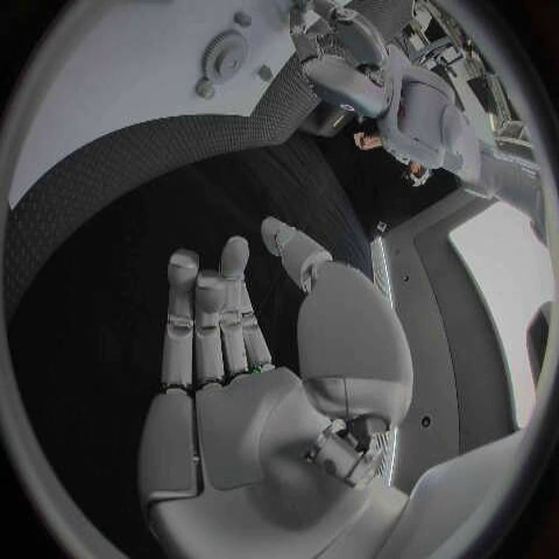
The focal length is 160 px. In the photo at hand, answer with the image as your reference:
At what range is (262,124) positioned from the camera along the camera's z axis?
0.35 metres

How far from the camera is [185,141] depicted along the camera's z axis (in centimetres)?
19.7

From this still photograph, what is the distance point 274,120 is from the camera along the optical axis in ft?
1.25

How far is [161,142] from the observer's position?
0.15 m

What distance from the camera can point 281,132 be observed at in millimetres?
497

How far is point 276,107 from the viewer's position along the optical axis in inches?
12.62

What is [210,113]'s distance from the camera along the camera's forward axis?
184 mm

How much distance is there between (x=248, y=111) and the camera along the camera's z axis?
25.4 centimetres
